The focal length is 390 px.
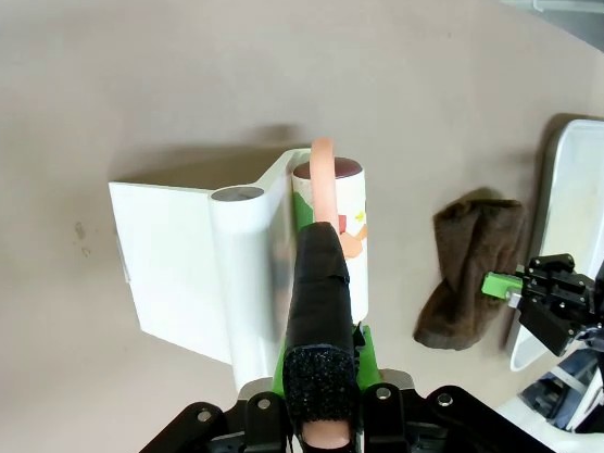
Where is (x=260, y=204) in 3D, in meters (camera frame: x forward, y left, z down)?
(0.157, 0.017, -0.009)

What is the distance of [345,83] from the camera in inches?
10.19

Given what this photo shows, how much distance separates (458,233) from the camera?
13.15 inches

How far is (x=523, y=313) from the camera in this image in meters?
0.302

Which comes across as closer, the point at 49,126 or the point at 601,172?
the point at 49,126

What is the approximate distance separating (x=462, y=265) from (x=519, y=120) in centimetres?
16.9

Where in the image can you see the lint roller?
(336, 225)

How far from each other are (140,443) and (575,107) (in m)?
0.615

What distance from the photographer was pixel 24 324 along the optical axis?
0.208 m

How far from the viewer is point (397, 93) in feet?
0.923

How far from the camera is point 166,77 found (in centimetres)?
20.7

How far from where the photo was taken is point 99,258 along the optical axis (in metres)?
0.222

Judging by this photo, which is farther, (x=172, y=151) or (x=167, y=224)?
(x=172, y=151)

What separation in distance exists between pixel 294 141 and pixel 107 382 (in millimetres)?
221

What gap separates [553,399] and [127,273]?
3.114 metres

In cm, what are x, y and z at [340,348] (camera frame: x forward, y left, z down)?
(10.4, -1.1, 3.3)

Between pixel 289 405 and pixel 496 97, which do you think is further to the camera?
pixel 496 97

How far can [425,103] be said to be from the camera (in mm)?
296
